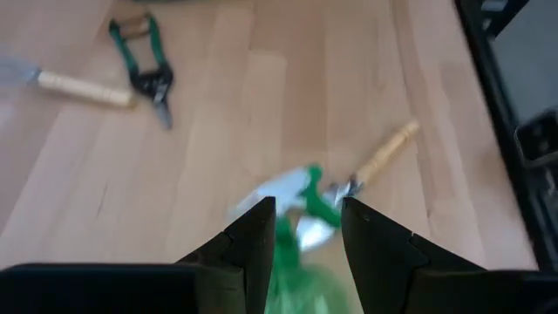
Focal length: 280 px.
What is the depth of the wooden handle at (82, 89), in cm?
28.8
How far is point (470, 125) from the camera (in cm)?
31.3
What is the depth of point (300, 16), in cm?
37.6
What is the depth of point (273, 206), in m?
0.096
